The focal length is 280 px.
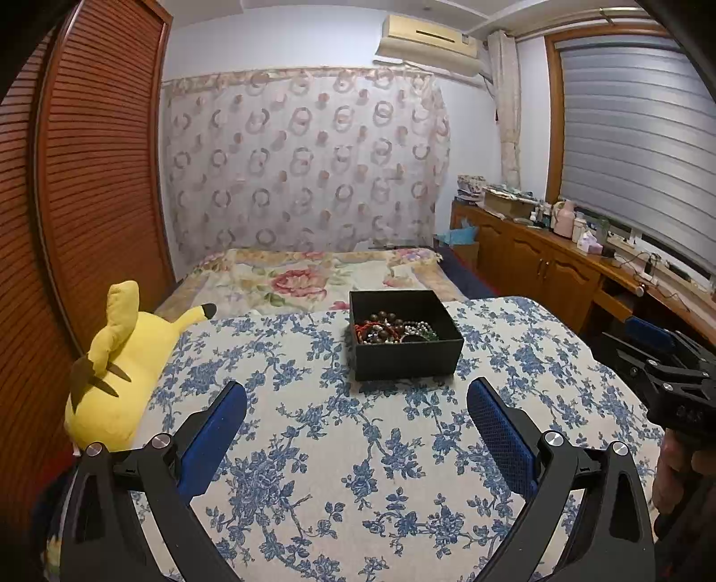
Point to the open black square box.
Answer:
(405, 338)

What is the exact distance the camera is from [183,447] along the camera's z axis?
0.202 feet

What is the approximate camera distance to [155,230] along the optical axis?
96.6cm

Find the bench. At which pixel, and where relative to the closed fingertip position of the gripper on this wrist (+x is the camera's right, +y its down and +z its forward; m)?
(358, 448), offset (0.001, 0.103, 0.109)

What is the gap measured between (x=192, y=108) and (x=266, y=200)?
1038 millimetres

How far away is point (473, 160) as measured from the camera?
2.064 metres

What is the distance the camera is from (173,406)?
0.258 metres

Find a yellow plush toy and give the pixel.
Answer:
(119, 367)

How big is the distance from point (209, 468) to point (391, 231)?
2.300 meters

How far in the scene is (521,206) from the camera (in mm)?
1555

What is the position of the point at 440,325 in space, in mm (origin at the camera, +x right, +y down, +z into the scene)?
(115, 29, 375)

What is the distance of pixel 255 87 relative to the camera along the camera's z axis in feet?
4.828

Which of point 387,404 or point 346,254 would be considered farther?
point 346,254

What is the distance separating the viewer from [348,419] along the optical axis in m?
0.271

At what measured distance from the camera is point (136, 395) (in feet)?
1.278

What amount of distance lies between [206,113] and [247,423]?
2.234 m

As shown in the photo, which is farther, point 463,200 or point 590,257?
point 463,200

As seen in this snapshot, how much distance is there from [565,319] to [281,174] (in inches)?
83.35

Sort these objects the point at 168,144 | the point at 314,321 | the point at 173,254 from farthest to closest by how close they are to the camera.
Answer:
1. the point at 173,254
2. the point at 168,144
3. the point at 314,321

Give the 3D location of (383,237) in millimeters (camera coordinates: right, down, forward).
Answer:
(211, -568, 2260)
